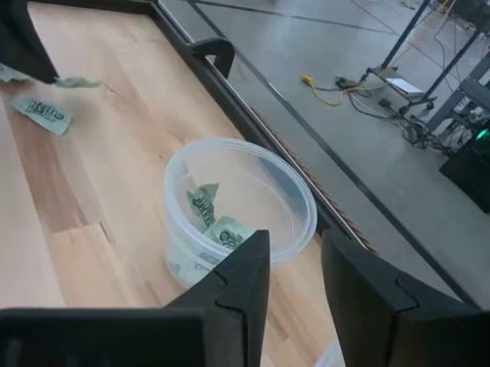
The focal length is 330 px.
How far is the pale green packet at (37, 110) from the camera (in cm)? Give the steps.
Real span: about 5.6 cm
Edges: (14, 99), (68, 126)
Span in the image = sqrt((68 - 14)^2 + (126 - 99)^2) = 60 px
Depth = focal length * real span / span in the image = 330 * 5.6 / 60 = 30.8 cm
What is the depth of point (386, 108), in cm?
289.9
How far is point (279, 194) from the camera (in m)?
0.26
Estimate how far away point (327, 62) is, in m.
3.09
